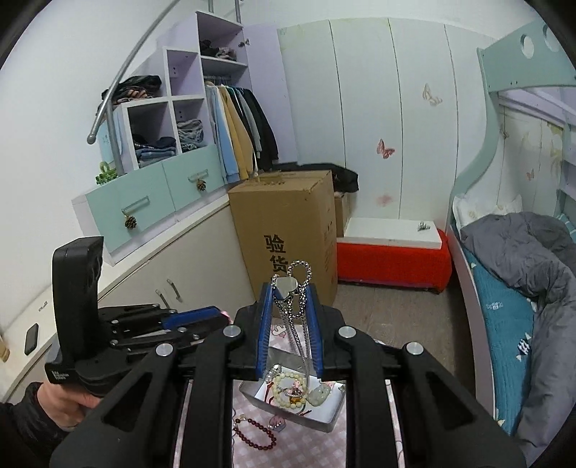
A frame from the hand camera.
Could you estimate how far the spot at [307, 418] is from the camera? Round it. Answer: About 0.21 m
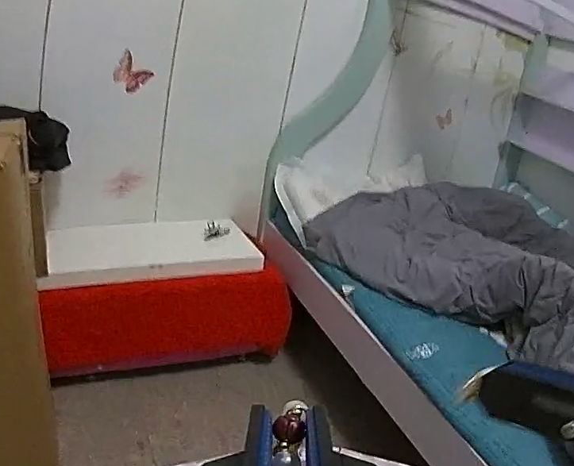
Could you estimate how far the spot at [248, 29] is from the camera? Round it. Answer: About 1.45 m
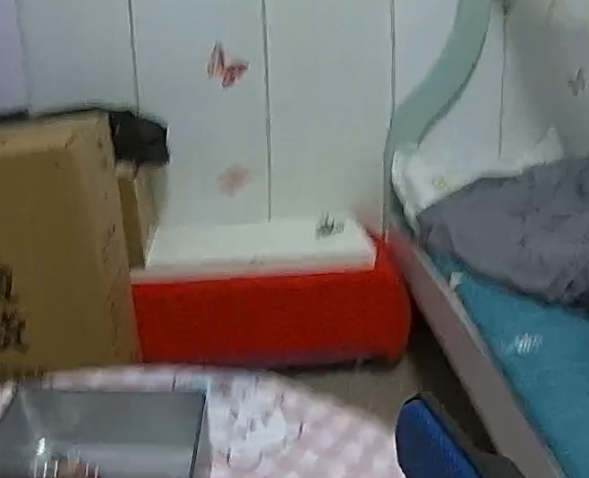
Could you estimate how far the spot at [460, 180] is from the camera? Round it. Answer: About 1.62 m
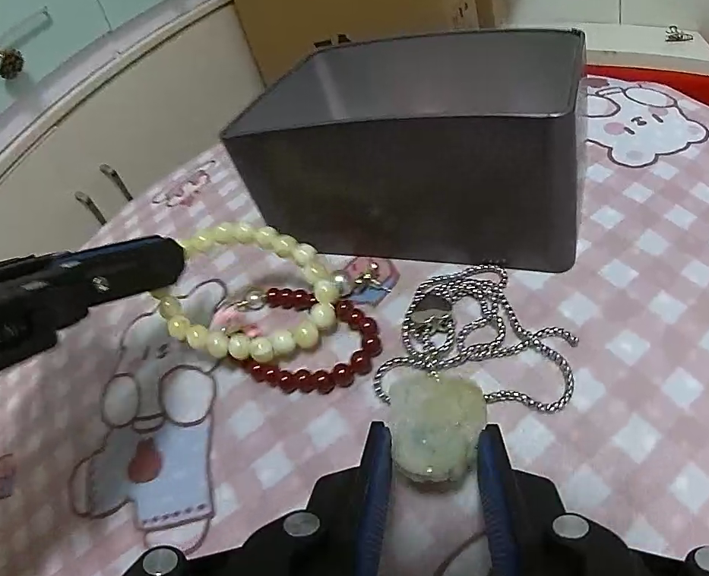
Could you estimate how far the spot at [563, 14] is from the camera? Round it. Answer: About 1.21 m
